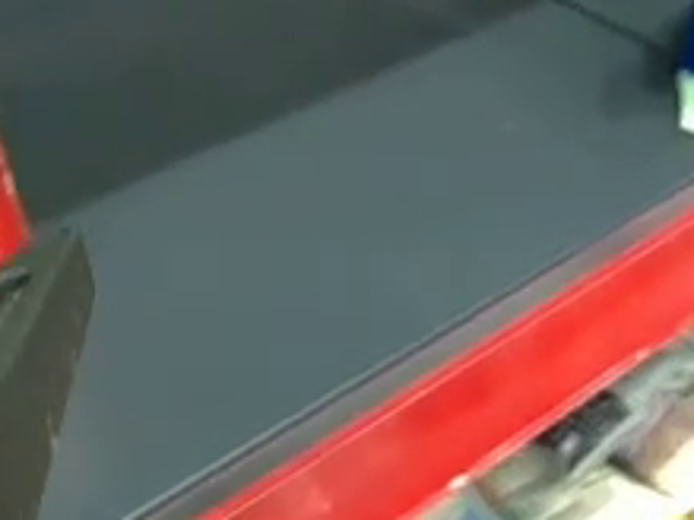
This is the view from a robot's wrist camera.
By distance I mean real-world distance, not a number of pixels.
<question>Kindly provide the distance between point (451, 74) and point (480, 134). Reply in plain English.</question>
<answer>5.0 centimeters or so.</answer>
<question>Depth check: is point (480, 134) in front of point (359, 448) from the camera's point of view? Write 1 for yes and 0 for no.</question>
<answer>0</answer>
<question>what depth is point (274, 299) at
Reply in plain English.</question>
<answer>Close to 34.0 centimeters.</answer>
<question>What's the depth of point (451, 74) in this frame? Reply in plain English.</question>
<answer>The depth is 44.3 centimeters.</answer>
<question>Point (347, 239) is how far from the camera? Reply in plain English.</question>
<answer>36.2 centimeters, roughly.</answer>
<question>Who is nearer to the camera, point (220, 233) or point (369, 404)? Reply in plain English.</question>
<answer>Going with point (369, 404).</answer>
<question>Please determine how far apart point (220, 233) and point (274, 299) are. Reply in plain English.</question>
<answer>Roughly 4.3 centimeters in a straight line.</answer>
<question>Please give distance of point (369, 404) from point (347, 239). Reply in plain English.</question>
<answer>They're about 7.2 centimeters apart.</answer>
